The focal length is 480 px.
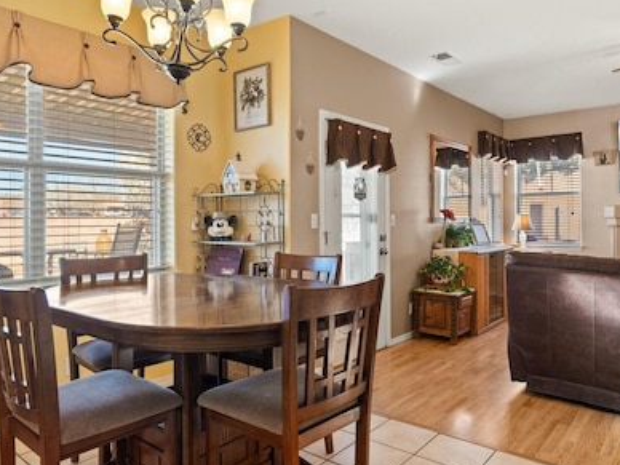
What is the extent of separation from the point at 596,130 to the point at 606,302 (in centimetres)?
445

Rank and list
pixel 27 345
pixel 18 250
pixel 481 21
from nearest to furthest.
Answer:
pixel 27 345 → pixel 18 250 → pixel 481 21

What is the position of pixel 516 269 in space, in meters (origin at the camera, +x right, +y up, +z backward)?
(1.39, -0.24, -3.19)

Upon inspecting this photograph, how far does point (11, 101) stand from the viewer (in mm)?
2920

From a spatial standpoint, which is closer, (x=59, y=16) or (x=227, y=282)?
(x=227, y=282)

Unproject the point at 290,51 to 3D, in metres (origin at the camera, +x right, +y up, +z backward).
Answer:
(-0.14, 1.36, -3.61)

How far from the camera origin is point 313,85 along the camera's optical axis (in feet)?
12.5

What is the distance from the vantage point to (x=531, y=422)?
2870 mm

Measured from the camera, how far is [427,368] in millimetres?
3938

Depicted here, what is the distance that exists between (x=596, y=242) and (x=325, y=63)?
4688mm

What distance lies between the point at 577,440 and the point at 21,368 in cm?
271

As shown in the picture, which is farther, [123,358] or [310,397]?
[123,358]

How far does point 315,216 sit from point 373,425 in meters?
1.65

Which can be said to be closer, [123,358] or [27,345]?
[27,345]

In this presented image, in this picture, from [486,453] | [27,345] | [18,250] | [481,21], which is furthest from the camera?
[481,21]

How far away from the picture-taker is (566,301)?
9.78 feet

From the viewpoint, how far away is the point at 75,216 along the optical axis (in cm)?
324

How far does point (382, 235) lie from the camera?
178 inches

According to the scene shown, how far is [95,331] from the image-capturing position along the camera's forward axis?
62.9 inches

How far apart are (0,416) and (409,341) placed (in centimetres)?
375

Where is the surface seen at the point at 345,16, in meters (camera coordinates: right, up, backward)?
(0.28, 1.62, -3.58)

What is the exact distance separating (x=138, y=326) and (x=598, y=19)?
12.9ft

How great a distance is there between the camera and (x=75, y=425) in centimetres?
151
